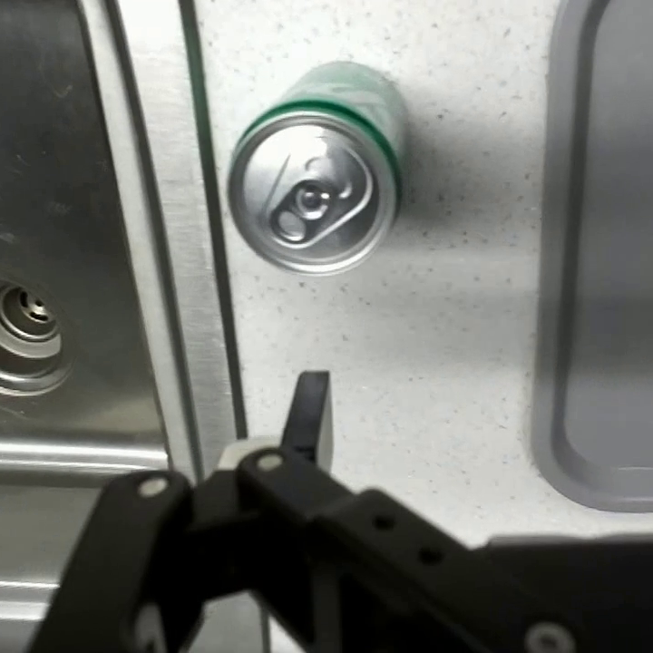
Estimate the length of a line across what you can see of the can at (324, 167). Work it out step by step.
Actual size ≈ 5.2 cm
Edges: (233, 154), (401, 178)
Size in the image = √((401 - 233)² + (178 - 154)²) = 170 px
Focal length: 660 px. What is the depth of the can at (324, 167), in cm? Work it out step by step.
Distance from the camera = focal length · actual size / size in the image = 660 · 5.2 / 170 = 20.2 cm
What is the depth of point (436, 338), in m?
0.348
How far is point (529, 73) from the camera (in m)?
0.284
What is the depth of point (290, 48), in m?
0.285
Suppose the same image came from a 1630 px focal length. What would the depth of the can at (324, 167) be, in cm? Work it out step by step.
Distance from the camera = focal length · actual size / size in the image = 1630 · 5.2 / 170 = 49.9 cm
